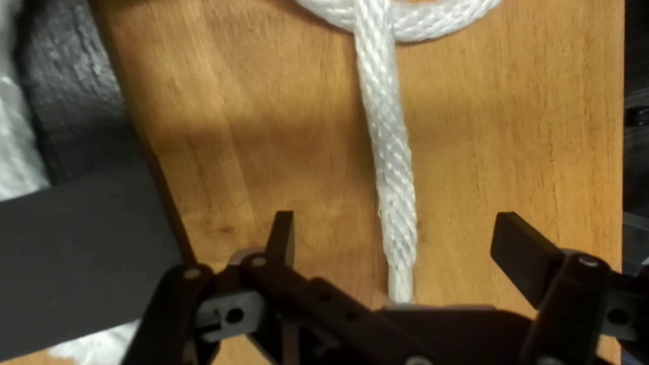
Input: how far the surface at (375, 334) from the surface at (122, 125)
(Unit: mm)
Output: 92 mm
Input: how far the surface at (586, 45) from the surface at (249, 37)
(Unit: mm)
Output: 180 mm
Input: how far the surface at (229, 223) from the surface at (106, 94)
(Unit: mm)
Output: 87 mm
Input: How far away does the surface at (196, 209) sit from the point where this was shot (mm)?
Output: 175 mm
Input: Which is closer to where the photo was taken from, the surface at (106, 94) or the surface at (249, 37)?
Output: the surface at (106, 94)
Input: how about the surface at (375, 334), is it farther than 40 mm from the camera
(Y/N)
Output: Y
